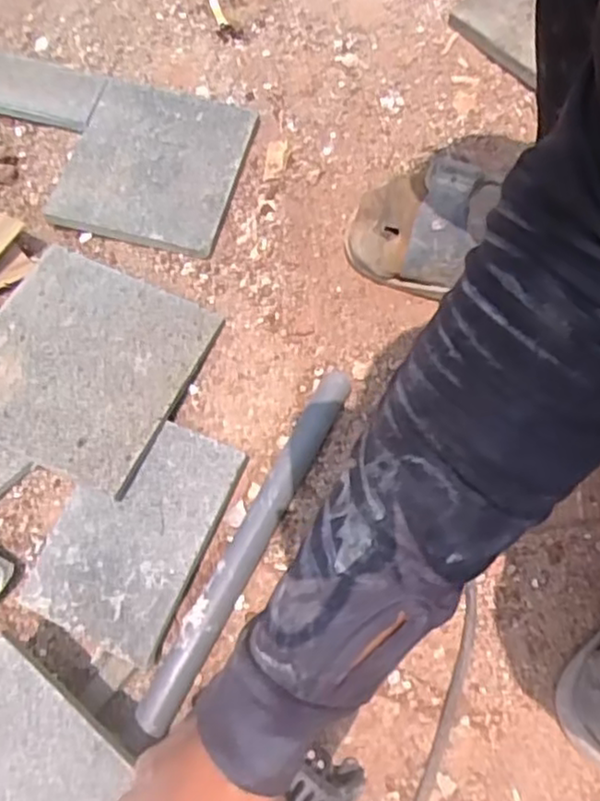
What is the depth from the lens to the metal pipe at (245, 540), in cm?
45.7
